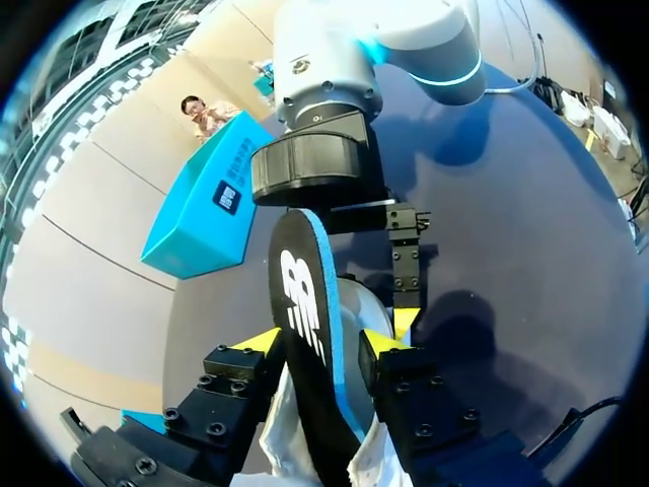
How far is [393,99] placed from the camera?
0.36 metres

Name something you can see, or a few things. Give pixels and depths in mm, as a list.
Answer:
- insole [305, 326]: 106 mm
- shoe [358, 304]: 133 mm

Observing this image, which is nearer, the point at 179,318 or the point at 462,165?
the point at 462,165

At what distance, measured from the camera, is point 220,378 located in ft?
0.22

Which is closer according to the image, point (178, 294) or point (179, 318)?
point (179, 318)

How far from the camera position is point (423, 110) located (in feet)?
0.99

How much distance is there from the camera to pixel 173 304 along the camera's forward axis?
486 mm

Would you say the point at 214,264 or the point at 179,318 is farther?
the point at 179,318

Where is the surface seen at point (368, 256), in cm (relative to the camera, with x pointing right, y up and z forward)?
(5.3, -0.9, 24.5)

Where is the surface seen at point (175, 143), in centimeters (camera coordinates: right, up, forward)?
(-152.7, 109.3, 165.0)

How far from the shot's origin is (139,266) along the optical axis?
1.22 metres

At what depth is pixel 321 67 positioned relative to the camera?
11.7cm

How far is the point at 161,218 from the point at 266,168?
57.1cm

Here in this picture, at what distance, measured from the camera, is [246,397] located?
0.06 m

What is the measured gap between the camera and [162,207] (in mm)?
482

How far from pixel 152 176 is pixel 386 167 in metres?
2.07

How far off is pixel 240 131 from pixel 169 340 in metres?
0.56
